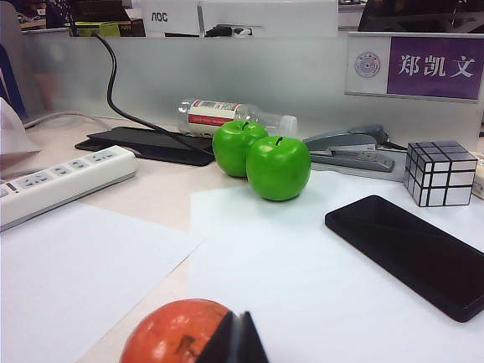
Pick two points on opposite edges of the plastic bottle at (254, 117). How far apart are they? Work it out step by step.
True size ≈ 20.3 cm
Opposite edges: (178, 117), (295, 118)
Apparent size = sqrt((295 - 178)^2 + (118 - 117)^2) = 117 px
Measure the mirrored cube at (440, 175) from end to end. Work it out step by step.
True size ≈ 7.7 cm
Opposite edges: (440, 142), (440, 205)
Apparent size = 205 - 142 = 63 px
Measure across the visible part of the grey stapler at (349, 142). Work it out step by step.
True size ≈ 5.3 cm
Opposite edges: (349, 129), (349, 167)
Apparent size = 167 - 129 = 38 px
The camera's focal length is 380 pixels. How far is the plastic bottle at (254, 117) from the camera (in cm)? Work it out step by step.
Depth = focal length * true size / apparent size = 380 * 20.3 / 117 = 65.9 cm
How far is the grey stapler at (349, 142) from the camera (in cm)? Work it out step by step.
Depth = focal length * true size / apparent size = 380 * 5.3 / 38 = 53.0 cm
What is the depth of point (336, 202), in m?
0.460
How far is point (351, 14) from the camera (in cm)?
354.6
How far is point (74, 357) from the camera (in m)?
0.284
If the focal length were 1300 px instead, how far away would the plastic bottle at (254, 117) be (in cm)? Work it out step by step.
Depth = focal length * true size / apparent size = 1300 * 20.3 / 117 = 225.6 cm
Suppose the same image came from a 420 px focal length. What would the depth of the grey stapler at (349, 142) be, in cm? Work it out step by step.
Depth = focal length * true size / apparent size = 420 * 5.3 / 38 = 58.6 cm
